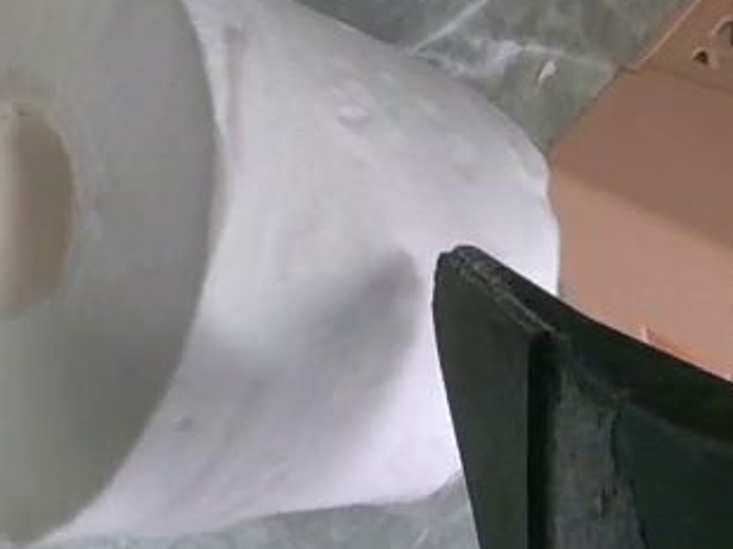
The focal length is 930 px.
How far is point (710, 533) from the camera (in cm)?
6.7
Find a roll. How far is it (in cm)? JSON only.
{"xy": [202, 188], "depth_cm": 13.2}
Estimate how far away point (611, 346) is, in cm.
9.9
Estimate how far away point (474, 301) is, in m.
0.127
